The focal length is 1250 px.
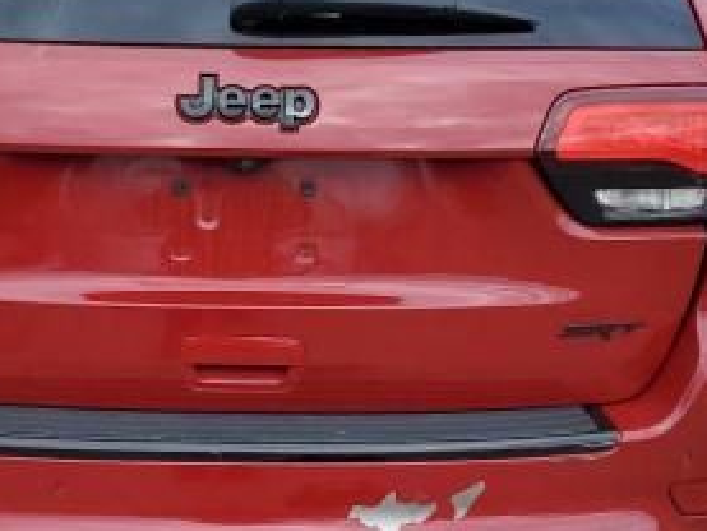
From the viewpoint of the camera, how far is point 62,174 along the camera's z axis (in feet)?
6.68

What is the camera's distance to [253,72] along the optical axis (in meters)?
2.03

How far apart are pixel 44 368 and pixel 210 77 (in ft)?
1.86

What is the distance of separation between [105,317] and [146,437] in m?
0.21

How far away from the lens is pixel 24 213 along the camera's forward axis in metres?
2.05

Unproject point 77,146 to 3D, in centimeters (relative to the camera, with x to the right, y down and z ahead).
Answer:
(-45, -19, 199)

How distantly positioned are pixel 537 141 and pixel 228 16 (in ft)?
1.82

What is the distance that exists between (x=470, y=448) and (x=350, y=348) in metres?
0.26

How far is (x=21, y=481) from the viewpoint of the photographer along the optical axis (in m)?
2.04

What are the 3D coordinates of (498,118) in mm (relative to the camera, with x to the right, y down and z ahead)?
(236, -240, 2091)

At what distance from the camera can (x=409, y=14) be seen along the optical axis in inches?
83.9

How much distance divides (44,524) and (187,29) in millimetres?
865

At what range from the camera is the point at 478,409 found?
220 centimetres

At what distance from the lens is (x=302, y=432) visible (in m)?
2.12

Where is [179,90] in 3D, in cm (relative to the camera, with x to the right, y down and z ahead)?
(-28, -28, 201)

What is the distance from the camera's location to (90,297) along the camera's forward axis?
6.75ft

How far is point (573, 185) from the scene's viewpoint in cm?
215

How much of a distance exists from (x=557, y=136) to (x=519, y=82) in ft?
0.36
